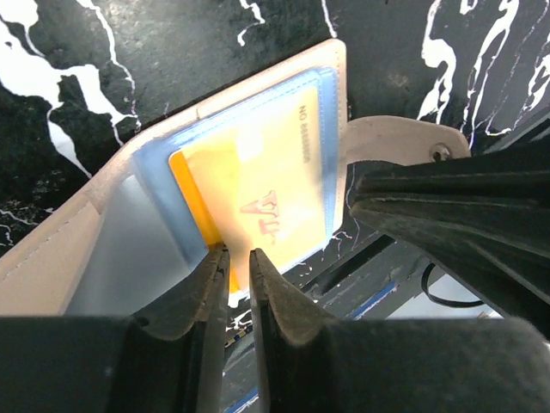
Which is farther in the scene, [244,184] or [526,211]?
[244,184]

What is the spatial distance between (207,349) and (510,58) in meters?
0.227

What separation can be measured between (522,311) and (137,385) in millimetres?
135

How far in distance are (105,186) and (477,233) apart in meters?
0.108

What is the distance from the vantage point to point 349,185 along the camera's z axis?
0.191 metres

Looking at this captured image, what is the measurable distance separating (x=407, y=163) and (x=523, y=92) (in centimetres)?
15.1

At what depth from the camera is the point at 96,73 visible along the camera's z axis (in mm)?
91

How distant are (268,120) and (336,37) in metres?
0.038

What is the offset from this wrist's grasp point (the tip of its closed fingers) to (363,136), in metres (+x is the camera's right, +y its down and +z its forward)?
(0.052, -0.048, 0.010)

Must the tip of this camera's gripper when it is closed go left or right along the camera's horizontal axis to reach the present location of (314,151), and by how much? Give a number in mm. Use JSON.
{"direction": "right", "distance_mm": 30}

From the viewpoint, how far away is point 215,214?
0.134 metres

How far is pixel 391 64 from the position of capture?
15.8cm

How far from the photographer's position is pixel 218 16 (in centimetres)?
10.2

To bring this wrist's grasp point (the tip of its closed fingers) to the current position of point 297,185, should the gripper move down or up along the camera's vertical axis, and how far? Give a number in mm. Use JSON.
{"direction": "up", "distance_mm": 28}

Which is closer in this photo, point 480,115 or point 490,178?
point 490,178

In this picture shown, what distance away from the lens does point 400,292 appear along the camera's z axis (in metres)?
0.345

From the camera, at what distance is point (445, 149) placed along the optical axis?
0.150 meters

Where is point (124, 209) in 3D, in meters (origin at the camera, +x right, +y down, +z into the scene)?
(-0.048, 0.001, 0.114)

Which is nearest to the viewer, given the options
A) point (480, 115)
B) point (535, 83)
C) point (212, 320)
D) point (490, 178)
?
point (212, 320)

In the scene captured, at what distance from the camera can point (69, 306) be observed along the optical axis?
0.119 metres

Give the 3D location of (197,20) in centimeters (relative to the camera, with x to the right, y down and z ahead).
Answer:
(-2.1, -5.0, 9.9)

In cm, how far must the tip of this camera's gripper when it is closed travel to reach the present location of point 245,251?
0.6

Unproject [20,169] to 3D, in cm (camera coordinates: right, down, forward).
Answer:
(-6.8, -1.0, 9.2)

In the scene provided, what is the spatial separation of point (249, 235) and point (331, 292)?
0.133m

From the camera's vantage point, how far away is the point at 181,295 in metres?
0.092

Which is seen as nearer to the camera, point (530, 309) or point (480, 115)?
point (530, 309)

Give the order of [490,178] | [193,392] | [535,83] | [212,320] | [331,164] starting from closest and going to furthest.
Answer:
[193,392], [212,320], [490,178], [331,164], [535,83]
